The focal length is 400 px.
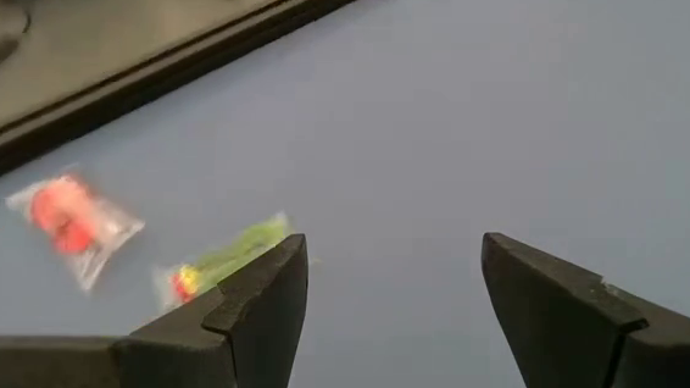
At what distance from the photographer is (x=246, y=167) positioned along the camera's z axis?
0.753 feet

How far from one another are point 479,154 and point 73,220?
224 millimetres

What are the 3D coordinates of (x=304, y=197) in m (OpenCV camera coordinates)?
(-0.022, 0.002, 0.218)

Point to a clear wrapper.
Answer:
(74, 214)

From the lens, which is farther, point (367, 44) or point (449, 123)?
point (367, 44)

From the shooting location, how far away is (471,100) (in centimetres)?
25.6

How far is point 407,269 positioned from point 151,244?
13.0 cm

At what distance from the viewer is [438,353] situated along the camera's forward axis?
0.17m

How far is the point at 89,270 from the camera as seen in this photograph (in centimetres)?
19.7

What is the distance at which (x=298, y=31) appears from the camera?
0.30 m

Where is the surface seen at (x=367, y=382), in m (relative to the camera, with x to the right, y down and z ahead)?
(0.010, 0.080, 0.169)

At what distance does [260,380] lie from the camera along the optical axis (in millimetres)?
75

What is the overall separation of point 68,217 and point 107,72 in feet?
0.35

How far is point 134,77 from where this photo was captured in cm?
25.1

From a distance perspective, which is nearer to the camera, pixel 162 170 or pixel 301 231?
pixel 301 231

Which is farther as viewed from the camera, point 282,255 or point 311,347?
point 311,347

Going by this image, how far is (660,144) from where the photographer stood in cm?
23.5
